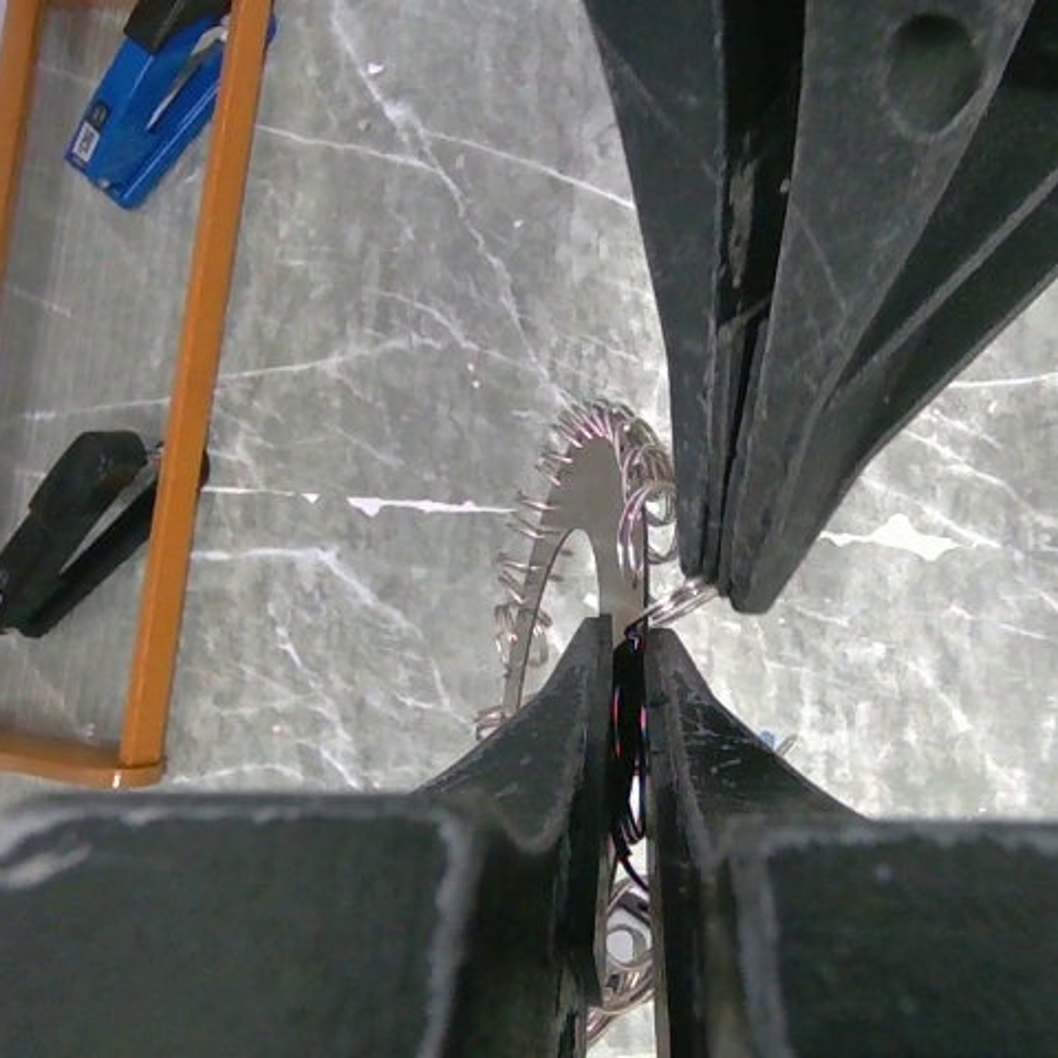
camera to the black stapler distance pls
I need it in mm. 468 mm
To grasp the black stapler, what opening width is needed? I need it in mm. 60 mm
